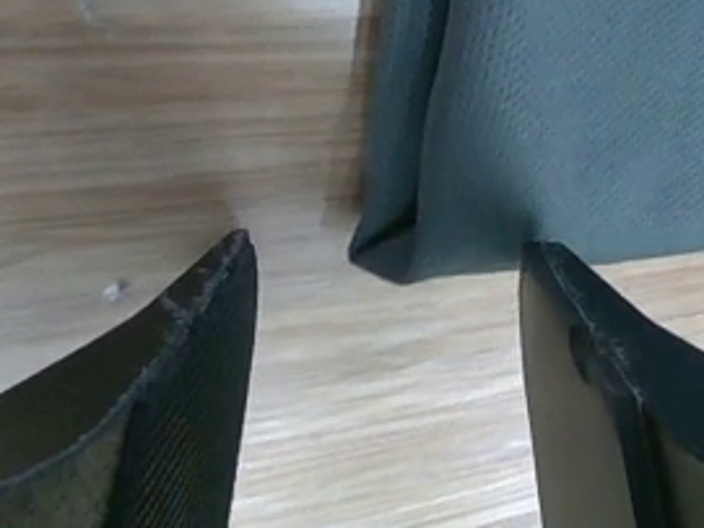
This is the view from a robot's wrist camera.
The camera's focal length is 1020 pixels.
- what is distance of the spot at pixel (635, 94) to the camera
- 0.154 metres
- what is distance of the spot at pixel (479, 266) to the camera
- 0.163 metres
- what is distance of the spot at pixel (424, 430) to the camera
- 0.191 metres
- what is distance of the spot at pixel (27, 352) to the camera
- 0.148 metres
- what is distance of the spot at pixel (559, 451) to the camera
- 0.120 metres
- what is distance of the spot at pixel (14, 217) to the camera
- 0.136 metres
